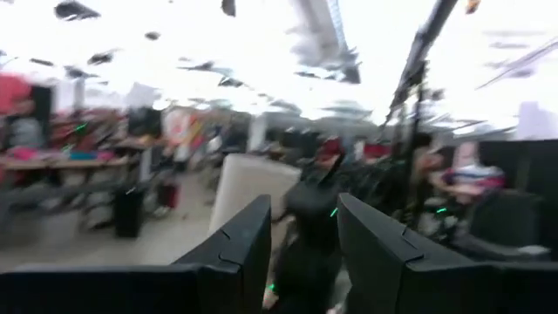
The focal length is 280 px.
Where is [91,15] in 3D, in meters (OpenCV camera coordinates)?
(-2.527, -1.919, 3.717)

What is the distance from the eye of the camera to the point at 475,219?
2.732 metres

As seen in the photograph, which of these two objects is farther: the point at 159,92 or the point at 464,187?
the point at 159,92

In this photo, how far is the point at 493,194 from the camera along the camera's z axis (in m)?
2.679

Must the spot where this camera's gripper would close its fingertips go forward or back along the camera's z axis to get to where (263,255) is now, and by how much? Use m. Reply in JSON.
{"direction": "back", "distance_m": 0.028}

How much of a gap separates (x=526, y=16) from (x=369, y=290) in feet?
15.120

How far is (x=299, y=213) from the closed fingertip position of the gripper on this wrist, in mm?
213

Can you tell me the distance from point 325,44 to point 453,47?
5.896 ft

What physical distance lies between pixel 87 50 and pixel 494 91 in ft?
20.508

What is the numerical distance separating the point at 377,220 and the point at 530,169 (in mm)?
4263

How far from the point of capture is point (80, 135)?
371.4 cm

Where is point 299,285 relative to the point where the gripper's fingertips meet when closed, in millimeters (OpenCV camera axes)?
(9, 108, 174)

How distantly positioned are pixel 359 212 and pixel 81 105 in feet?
17.051

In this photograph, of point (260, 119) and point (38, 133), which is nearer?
point (38, 133)

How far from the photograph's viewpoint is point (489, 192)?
107.38 inches

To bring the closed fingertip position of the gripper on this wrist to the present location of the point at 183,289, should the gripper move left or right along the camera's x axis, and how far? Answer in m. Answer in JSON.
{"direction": "left", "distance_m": 0.022}

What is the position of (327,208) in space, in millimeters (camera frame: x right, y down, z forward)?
(52, 55, 317)

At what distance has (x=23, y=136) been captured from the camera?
304.1cm

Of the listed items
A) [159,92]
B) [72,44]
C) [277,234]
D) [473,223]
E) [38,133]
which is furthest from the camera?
[159,92]

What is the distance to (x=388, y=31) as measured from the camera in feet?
12.949

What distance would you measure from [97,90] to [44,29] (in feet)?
3.085

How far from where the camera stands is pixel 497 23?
337.0cm

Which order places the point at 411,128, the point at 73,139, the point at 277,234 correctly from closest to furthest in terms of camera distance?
1. the point at 277,234
2. the point at 411,128
3. the point at 73,139

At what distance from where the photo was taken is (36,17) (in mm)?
3593

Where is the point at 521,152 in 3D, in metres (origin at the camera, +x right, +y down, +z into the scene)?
(2.946, -0.087, 3.408)

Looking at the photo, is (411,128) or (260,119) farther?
(260,119)

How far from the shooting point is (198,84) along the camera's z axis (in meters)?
5.099
